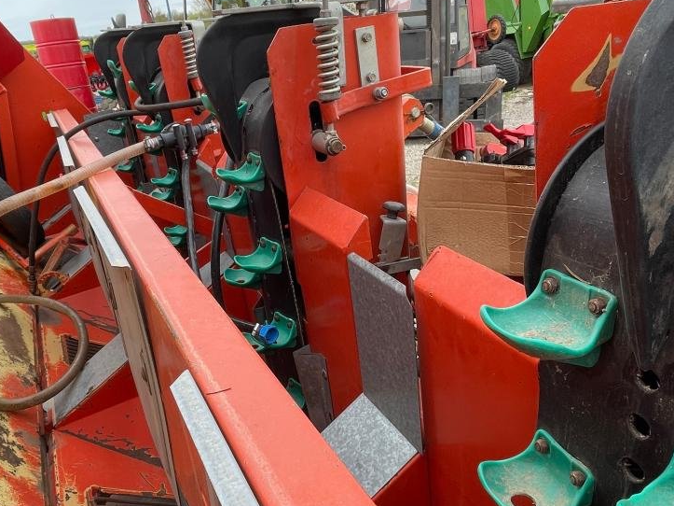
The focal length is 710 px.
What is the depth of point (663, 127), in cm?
48.4
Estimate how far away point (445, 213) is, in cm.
123.8
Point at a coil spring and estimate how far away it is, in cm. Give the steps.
Position in the image: (328, 58)
Endpoints: (325, 16), (329, 101)
Apparent size = √((329 − 325)² + (101 − 16)²) = 85 px
True size ≈ 13.5 cm
Distance = focal length × true size / apparent size = 710 × 13.5 / 85 = 112.8 cm
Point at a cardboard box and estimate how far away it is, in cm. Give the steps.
Position in the image: (474, 203)
Endpoints: (445, 130), (510, 275)
Apparent size = √((510 − 445)² + (275 − 130)²) = 159 px
True size ≈ 27.3 cm
Distance = focal length × true size / apparent size = 710 × 27.3 / 159 = 121.9 cm
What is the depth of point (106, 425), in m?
1.223
